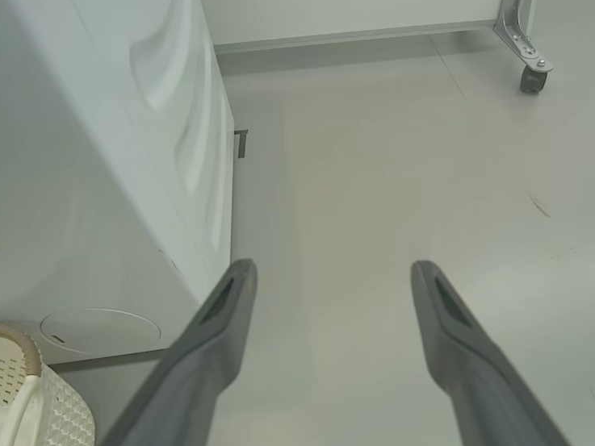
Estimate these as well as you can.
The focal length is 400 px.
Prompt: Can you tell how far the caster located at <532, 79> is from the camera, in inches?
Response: 29.3 inches.

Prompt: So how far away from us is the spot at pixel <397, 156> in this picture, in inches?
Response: 26.6 inches.

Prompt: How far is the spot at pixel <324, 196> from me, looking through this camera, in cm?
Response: 62.6 centimetres.

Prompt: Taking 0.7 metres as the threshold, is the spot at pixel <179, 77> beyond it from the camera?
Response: No.

